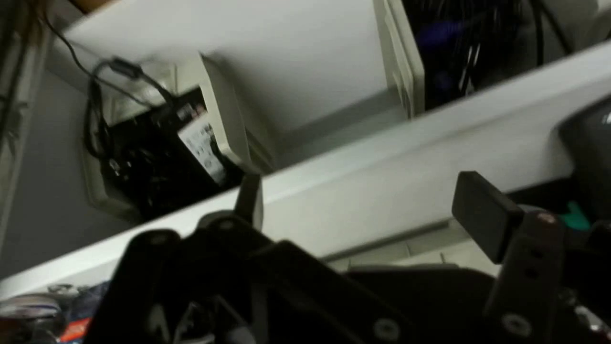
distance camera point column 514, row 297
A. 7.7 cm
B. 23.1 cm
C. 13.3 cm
A.
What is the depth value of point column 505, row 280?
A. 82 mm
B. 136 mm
A.
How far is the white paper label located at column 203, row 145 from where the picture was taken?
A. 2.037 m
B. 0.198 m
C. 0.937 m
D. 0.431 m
D.
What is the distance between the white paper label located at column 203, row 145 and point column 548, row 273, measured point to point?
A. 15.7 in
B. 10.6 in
A.
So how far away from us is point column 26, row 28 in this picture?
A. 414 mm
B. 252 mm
A.
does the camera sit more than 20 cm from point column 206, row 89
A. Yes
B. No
A.
